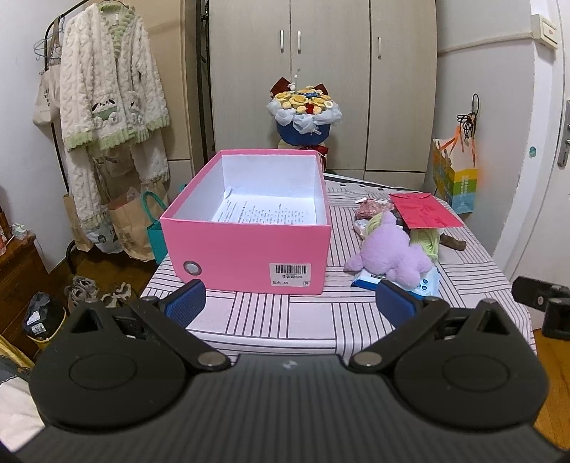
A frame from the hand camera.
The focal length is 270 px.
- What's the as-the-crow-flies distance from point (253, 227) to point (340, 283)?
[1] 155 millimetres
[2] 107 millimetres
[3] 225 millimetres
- 1
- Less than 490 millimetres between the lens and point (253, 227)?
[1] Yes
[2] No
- 1
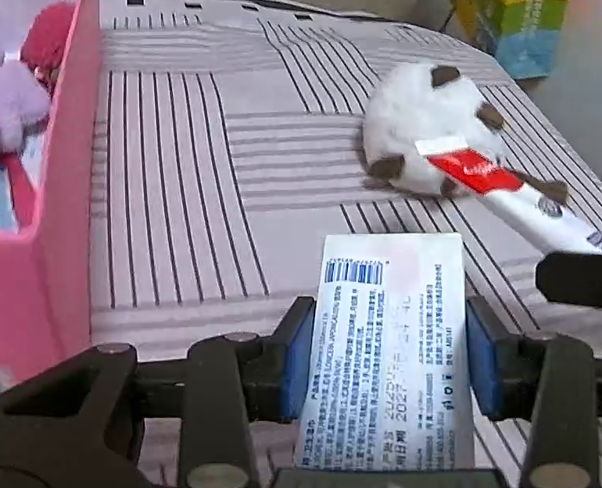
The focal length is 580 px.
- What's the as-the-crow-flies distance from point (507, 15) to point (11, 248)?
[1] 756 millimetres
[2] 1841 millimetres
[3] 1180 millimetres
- 1
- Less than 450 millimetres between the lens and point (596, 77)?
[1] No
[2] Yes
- 1
